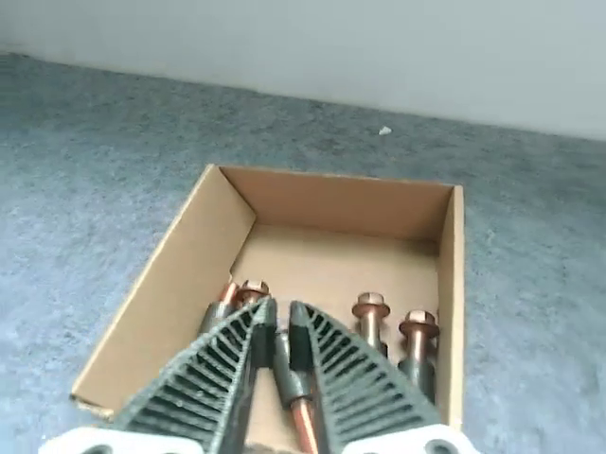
> What distance is the spot at (227, 207) from the camera at?
1. 13.9 cm 2. 99.9 cm 3. 26.8 cm 4. 51.8 cm
3
> What depth would a depth sensor at the camera report for the spot at (27, 372)?
1. 46.2 cm 2. 23.9 cm
2
> What depth does the camera see the spot at (234, 275) at?
1. 17.6 cm 2. 26.8 cm
2
> Check if the spot at (37, 332) is closer to camera than the spot at (408, 373).
1. Yes 2. No
2
